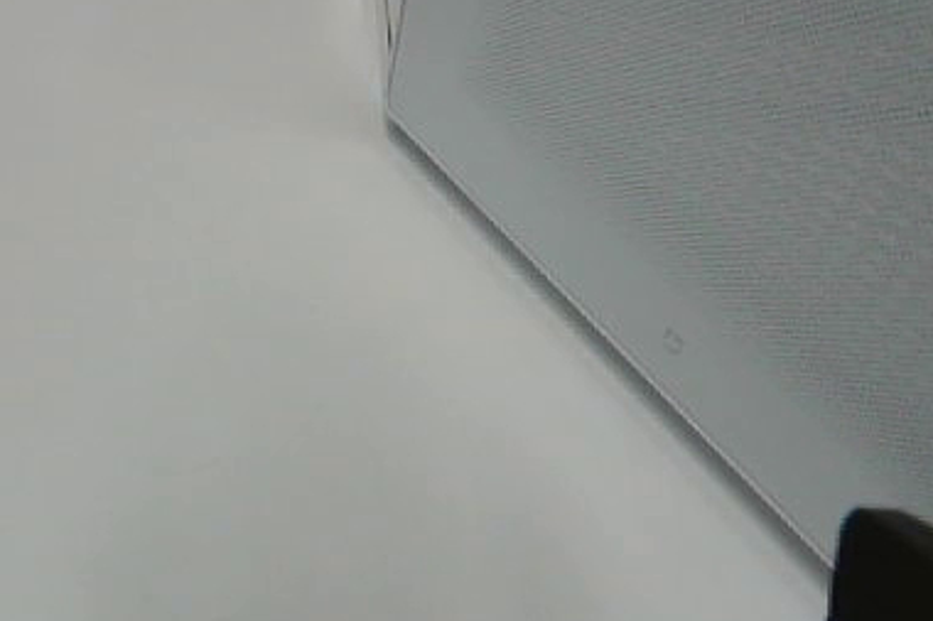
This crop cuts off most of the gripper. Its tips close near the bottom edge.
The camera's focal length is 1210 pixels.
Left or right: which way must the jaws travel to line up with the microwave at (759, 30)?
right
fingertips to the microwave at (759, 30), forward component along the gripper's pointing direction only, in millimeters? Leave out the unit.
243
